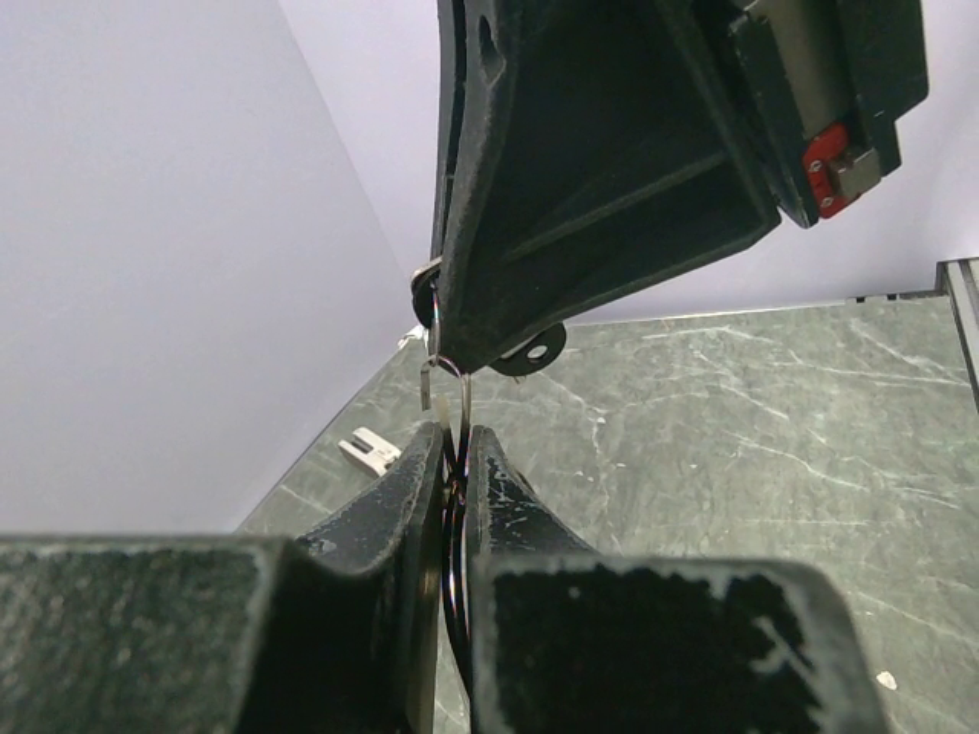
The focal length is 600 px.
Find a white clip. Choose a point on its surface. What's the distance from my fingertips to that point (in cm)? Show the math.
Where the fingertips would meet: pixel (492, 447), depth ≈ 14.9 cm
White clip: pixel (369, 451), depth ≈ 68.8 cm
Forward = object depth − fingertip depth = 68.8 − 14.9 = 53.9 cm
Right of the fingertips ≈ -13.7 cm
Down from the fingertips ≈ 7.4 cm
Total distance = √(forward² + right² + down²) = √(53.9² + (-13.7)² + 7.4²) = 56.1 cm
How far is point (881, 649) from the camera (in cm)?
35.9
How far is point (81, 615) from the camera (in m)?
0.03
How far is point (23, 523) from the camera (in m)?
0.54
